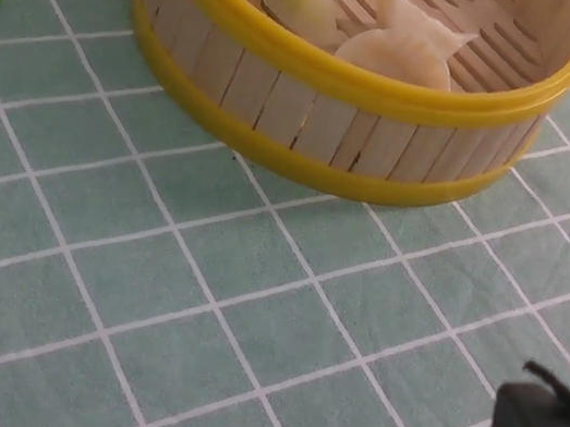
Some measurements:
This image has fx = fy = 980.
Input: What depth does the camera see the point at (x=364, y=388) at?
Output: 395mm
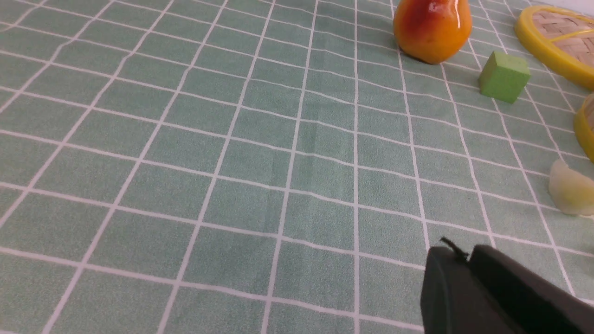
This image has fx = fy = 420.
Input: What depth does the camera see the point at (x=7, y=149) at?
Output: 255mm
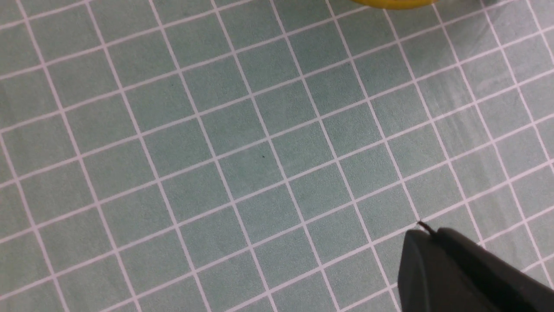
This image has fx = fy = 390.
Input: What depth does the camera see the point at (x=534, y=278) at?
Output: 361mm
